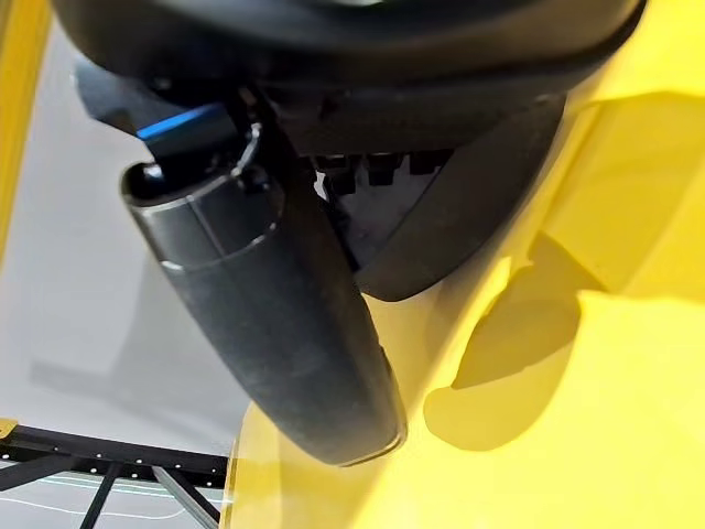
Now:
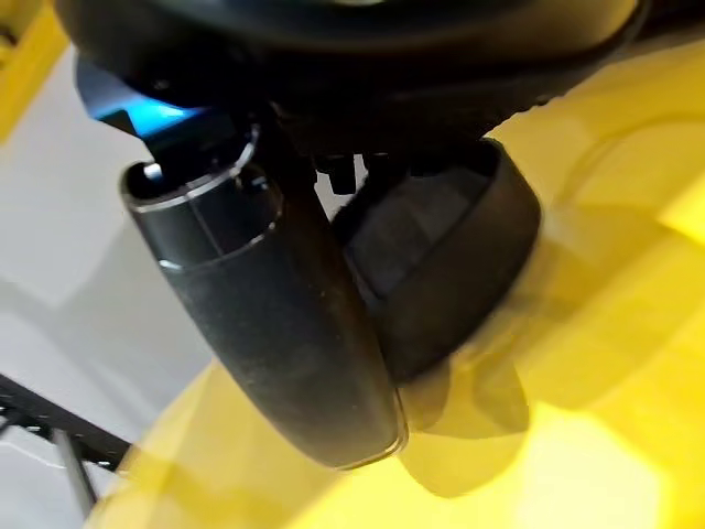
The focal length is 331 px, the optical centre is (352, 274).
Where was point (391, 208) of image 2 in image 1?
moved
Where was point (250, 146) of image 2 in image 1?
on the gripper
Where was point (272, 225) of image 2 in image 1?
on the gripper
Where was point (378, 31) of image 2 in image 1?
on the gripper
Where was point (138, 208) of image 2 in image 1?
on the gripper
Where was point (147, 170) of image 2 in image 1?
on the gripper
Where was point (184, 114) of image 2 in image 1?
on the gripper
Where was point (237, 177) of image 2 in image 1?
on the gripper
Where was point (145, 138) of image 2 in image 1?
on the gripper
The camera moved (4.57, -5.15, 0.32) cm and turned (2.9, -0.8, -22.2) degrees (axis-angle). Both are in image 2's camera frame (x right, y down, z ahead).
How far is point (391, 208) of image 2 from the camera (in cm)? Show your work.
Same point in image 1: it moved, so can't triangulate
Estimated depth ≈ 10.9 cm
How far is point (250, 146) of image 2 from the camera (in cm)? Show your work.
Same point in image 1: it moves with the camera, so can't triangulate
Estimated depth ≈ 5.0 cm
